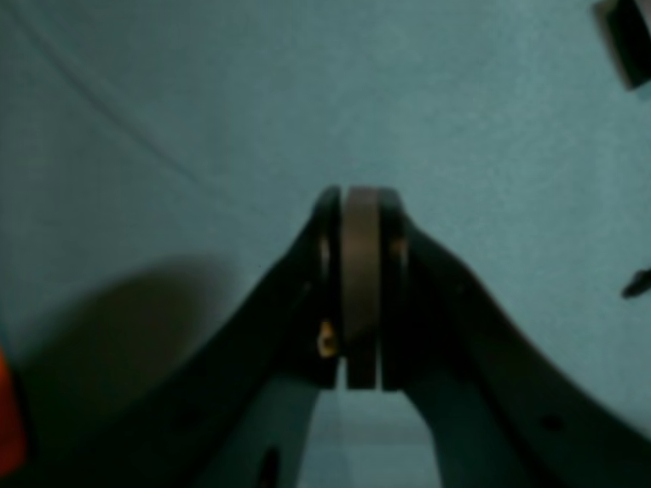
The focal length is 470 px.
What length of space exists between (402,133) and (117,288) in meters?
0.114

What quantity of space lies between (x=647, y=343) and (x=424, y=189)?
117 mm

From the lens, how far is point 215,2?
0.551 feet

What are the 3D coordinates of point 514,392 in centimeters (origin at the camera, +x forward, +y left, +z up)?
(5.8, -2.4, -1.9)

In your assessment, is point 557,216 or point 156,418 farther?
point 557,216

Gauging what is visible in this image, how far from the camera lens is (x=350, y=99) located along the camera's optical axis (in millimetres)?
172

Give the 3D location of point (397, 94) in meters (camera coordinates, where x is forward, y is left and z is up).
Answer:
(0.174, -0.027, 0.056)

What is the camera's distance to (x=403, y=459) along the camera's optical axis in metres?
0.175

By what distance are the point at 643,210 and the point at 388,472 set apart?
0.149 metres

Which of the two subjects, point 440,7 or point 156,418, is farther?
point 440,7

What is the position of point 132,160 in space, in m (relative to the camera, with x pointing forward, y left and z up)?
(0.165, 0.065, 0.028)

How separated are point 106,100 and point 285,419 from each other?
13.3 cm

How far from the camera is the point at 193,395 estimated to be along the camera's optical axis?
62 mm

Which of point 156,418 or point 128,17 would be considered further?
point 128,17

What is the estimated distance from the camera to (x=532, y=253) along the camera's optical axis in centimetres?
17.9

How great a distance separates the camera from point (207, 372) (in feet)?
0.217

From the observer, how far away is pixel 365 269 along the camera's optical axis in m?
0.090

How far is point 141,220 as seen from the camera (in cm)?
16.5

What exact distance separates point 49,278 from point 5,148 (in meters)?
0.044

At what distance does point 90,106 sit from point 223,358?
0.427 feet

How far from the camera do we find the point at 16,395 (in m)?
0.161
